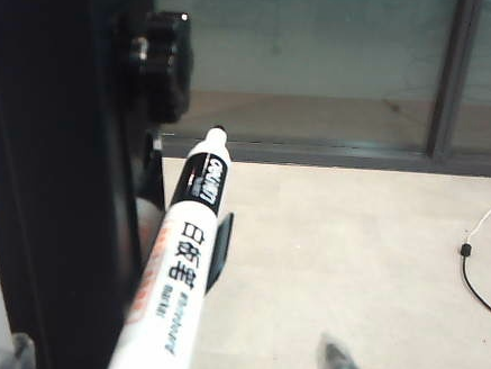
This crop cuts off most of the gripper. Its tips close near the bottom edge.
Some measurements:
### Tell the distance of the fingers tips to the pen at <173, 293>. [cm] Tell me briefly.
My estimate: 1.3 cm.

### Tell the distance of the fingers tips to the black knob at <162, 64>. [cm] Tell me briefly.
My estimate: 5.3 cm.

